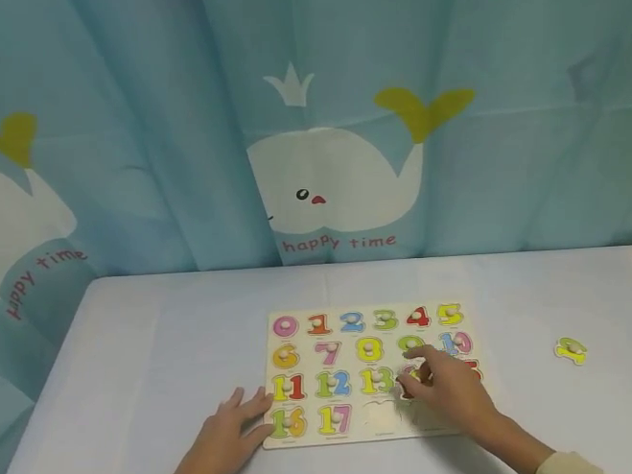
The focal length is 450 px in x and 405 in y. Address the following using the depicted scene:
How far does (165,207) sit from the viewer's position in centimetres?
66.2

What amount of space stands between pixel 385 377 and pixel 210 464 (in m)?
0.245

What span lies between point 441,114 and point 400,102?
0.056 meters

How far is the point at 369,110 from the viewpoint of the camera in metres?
0.534

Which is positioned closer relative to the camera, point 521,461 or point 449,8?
point 521,461

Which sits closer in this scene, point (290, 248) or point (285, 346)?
point (285, 346)

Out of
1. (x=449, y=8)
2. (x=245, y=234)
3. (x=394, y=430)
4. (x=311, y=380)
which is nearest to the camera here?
(x=449, y=8)

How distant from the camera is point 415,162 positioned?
0.606m

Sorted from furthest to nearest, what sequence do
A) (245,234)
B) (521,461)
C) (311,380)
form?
(245,234)
(311,380)
(521,461)

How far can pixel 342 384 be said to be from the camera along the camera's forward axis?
1.893 ft

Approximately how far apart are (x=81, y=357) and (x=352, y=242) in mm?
424

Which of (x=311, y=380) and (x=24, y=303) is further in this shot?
(x=24, y=303)

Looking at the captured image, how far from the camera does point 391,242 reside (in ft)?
2.351

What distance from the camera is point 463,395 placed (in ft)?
1.487

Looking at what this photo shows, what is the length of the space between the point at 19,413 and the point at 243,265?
36.4 cm

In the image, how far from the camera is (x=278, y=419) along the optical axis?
21.59 inches

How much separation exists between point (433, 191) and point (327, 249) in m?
0.198

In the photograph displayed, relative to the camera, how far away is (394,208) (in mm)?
664

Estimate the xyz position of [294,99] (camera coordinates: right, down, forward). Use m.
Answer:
(-0.021, -0.159, 0.495)

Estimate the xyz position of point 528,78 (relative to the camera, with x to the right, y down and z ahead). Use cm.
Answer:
(23.8, -19.6, 51.1)

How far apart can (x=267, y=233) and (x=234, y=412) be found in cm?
28.8

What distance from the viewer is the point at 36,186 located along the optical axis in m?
0.642

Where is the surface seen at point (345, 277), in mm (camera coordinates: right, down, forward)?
(48, 74, 735)
